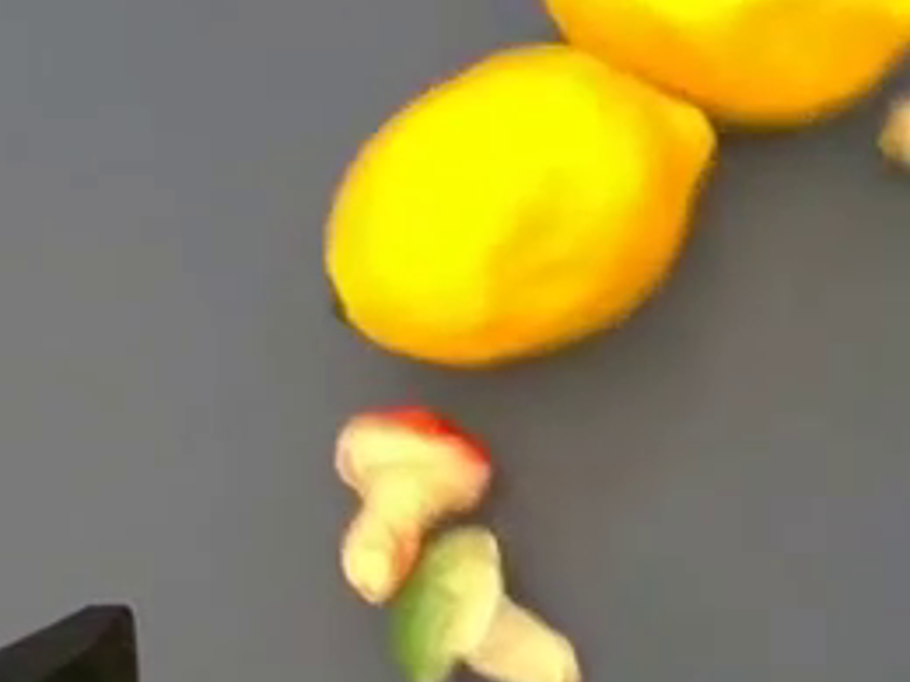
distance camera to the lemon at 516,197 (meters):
0.188
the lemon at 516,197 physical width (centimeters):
5.7
